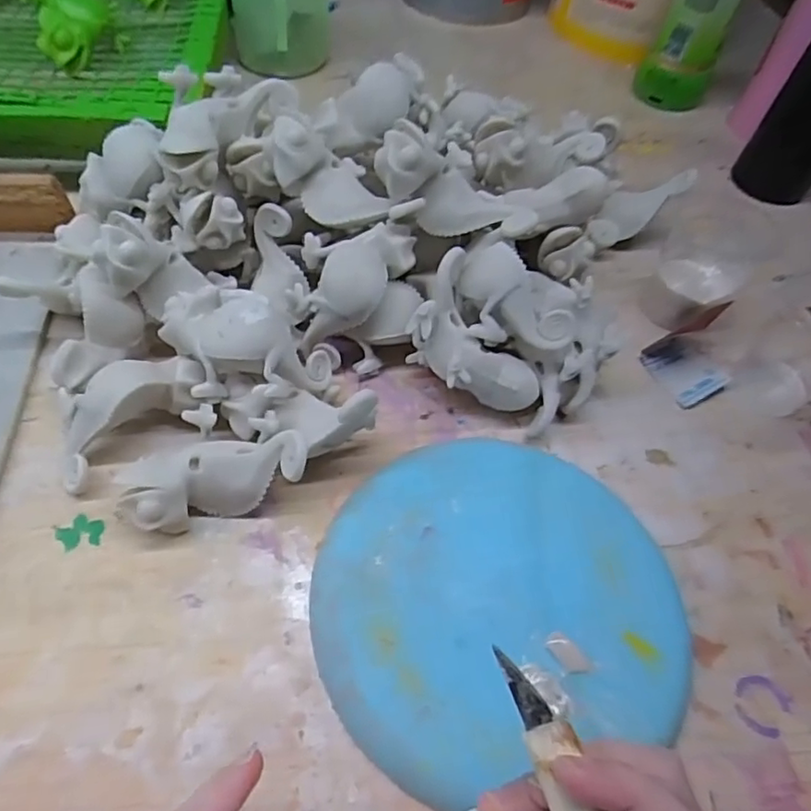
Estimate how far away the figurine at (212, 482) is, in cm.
31.2
